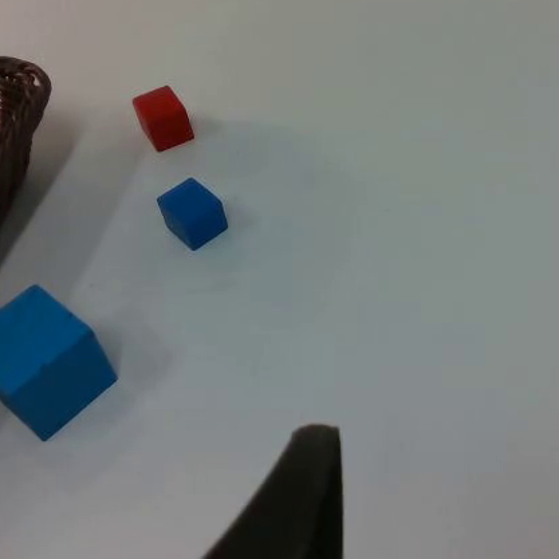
(1) If something is placed just left of the small red block seen at 161,117 in the picture, is it on the side of the small red block seen at 161,117 that faces the large blue block seen at 38,359?
Solution: yes
(2) After turning the image a quarter turn clockwise, would the large blue block seen at 38,359 sit below or above the small red block seen at 161,117?
Solution: above
(3) If y grows downward from the top of the photo, does the small blue block seen at 192,211 have a bigger y than the small red block seen at 161,117?
Solution: yes
(4) Should the camera pan left to bring the small blue block seen at 192,211 to the centre of the shot?
Solution: yes
